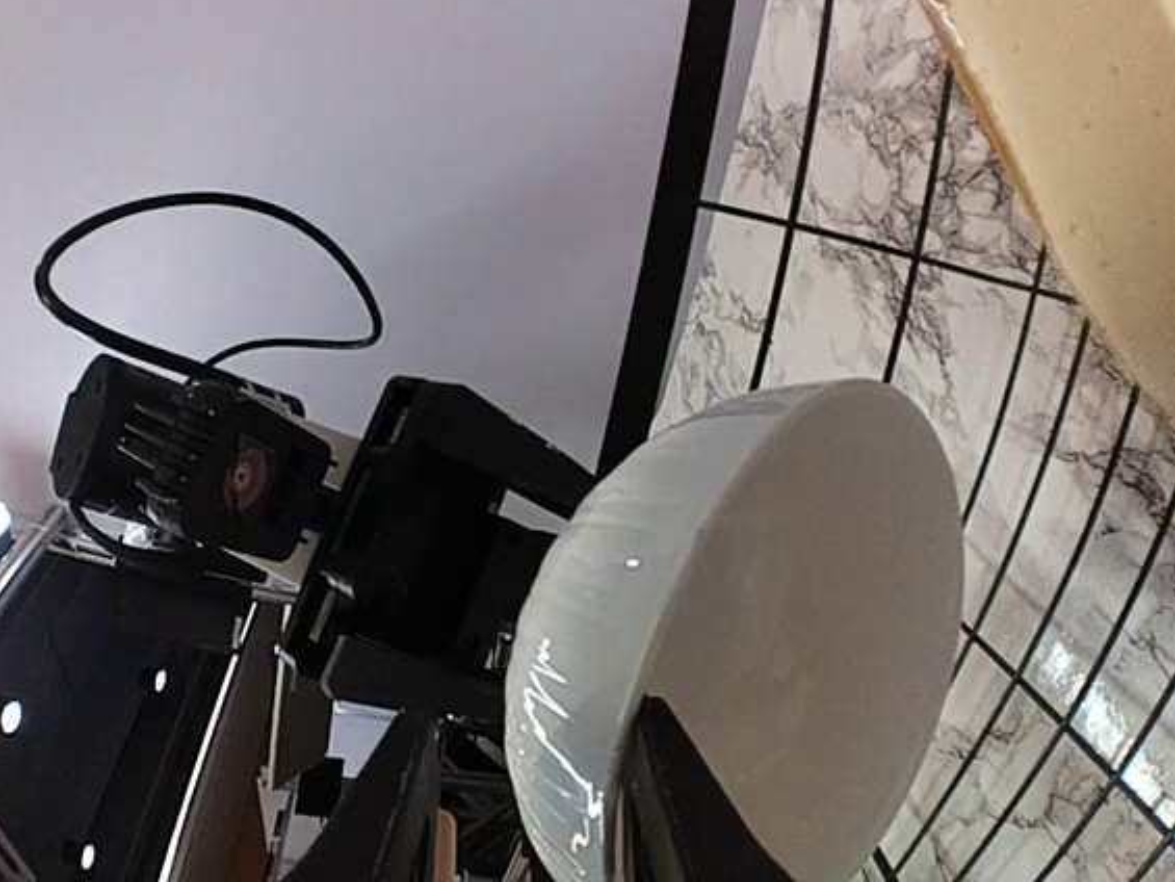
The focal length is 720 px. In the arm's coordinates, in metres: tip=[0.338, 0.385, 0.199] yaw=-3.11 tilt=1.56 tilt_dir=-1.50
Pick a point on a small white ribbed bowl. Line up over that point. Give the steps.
Small white ribbed bowl: at (758, 575)
Where the gripper would land: (523, 735)
Gap right in the image ≈ 0.019 m
Gap up in the image ≈ 0.020 m
Image right, in the arm's axes = (cos(yaw), sin(yaw)) = (cos(-3.11), sin(-3.11)) = (-1.000, -0.032)
Image up, in the arm's axes = (-sin(yaw), cos(yaw)) = (0.032, -1.000)
Move = gap right × image right + gap up × image up = 0.019 × (-1.000, -0.032) + 0.020 × (0.032, -1.000) = (-0.018, -0.021) m
Goal = tip + move = (0.338, 0.385) + (-0.018, -0.021) = (0.320, 0.364) m
Distance to move = √((-0.018)² + (-0.021)²) = 0.028 m
Lined up before moving (within 0.02 m)? 0.028 ≥ 0.02, so no
